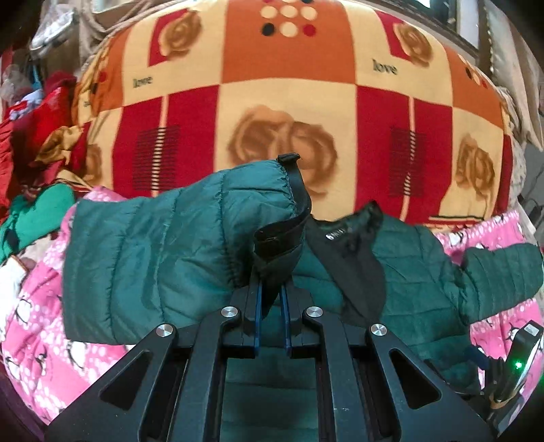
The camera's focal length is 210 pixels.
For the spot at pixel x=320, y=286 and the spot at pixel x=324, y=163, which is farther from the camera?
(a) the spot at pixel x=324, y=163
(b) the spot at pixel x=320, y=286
a
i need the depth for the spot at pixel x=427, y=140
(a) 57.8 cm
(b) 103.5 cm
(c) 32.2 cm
c
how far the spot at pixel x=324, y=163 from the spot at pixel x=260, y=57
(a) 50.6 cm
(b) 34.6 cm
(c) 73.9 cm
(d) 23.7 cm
d
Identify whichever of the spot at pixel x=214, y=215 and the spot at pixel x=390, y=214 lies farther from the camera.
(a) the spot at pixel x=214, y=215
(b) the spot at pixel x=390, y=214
b
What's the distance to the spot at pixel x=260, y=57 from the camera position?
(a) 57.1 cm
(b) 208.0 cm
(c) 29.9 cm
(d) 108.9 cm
c
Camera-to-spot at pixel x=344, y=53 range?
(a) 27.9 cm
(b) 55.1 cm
a
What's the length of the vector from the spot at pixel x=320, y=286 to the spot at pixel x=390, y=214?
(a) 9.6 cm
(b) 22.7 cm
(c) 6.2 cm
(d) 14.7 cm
b
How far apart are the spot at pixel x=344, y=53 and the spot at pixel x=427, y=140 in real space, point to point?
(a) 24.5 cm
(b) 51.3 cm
a
